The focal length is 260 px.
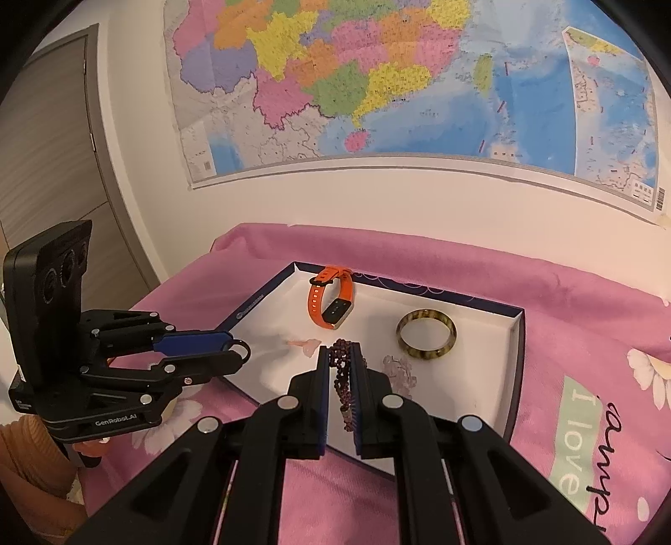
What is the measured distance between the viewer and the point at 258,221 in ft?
1.669

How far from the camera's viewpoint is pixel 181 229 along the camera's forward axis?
0.766 metres

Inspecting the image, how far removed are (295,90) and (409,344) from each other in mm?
371

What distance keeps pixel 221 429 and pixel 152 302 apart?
47.0 centimetres

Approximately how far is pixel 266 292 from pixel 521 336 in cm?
29.6

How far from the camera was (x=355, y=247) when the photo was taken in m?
0.377

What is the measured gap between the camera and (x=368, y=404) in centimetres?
8.0

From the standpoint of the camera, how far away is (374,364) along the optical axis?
0.234m

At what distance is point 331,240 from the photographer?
397 millimetres

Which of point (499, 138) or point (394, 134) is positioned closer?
point (499, 138)

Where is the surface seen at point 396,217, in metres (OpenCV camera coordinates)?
(0.082, -0.101, 0.341)

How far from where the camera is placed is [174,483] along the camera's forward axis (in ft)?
0.145

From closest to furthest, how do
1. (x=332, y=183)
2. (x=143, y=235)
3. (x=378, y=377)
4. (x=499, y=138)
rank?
(x=378, y=377), (x=499, y=138), (x=332, y=183), (x=143, y=235)

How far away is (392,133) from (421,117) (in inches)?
1.76

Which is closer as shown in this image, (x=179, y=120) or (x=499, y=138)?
(x=499, y=138)

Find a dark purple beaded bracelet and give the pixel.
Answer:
(342, 369)

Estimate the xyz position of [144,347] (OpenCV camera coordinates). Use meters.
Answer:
(-0.146, 0.043, 0.151)

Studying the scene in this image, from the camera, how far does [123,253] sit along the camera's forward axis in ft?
3.124
